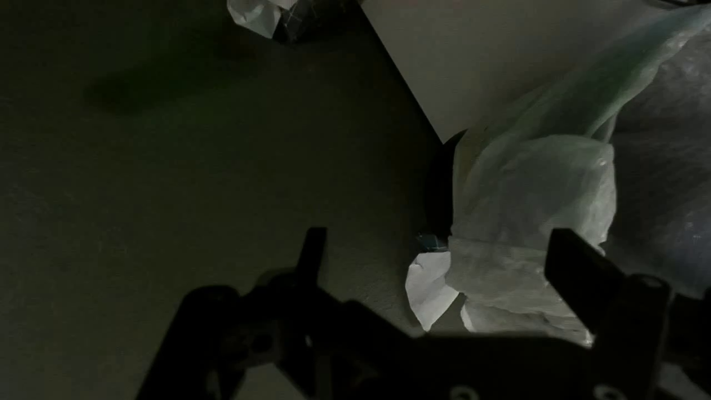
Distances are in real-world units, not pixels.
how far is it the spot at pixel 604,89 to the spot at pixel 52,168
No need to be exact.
517 mm.
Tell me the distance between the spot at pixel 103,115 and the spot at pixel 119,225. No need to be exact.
126 mm.
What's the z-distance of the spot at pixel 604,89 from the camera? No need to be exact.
225 mm.
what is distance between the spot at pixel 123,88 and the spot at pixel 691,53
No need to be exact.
564 mm.
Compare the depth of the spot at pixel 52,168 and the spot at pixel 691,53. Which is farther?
The spot at pixel 52,168.
